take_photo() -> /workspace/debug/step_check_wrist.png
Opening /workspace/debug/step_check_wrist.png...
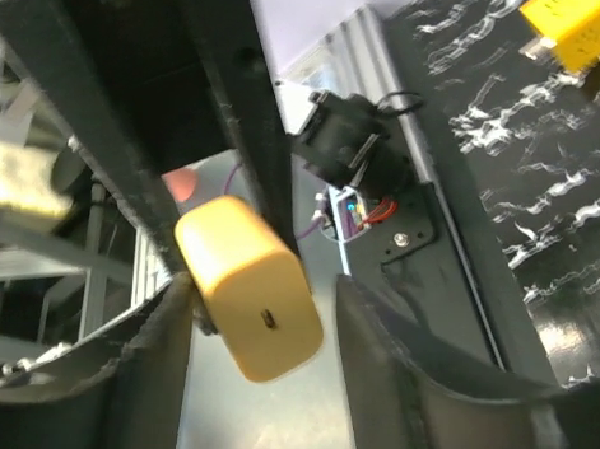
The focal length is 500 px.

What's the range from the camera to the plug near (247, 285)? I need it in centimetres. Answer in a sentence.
From the lens, the plug near (247, 285) is about 13.0 cm away.
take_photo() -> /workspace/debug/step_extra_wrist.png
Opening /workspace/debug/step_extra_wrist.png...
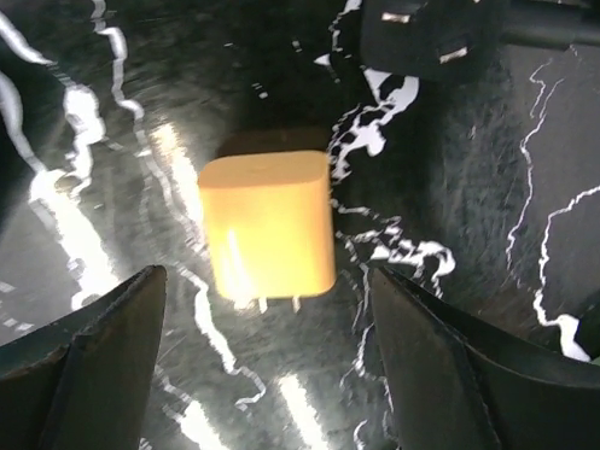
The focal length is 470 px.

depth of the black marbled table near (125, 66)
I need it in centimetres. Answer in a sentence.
The z-distance from the camera to the black marbled table near (125, 66) is 15.1 cm.
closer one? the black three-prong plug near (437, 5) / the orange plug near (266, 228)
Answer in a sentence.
Of the orange plug near (266, 228) and the black three-prong plug near (437, 5), the one nearer the lens is the black three-prong plug.
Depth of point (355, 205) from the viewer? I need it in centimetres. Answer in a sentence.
The depth of point (355, 205) is 17.2 cm.
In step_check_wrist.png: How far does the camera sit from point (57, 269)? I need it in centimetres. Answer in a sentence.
Point (57, 269) sits 230.3 cm from the camera.
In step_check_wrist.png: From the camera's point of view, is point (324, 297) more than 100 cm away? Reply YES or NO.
NO
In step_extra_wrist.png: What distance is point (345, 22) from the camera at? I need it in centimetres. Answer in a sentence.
The estimated depth of point (345, 22) from the camera is 14.2 cm.
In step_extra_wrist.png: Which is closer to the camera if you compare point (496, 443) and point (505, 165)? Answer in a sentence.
Comparing how far point (496, 443) and point (505, 165) are from the camera, the nearer is point (496, 443).
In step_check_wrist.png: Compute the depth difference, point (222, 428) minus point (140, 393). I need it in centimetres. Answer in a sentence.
The distance from the camera to point (222, 428) minus the distance to point (140, 393) comes out to 54.2 cm.
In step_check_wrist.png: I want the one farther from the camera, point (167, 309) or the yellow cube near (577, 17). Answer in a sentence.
Between point (167, 309) and the yellow cube near (577, 17), the more distant from the lens is the yellow cube near (577, 17).
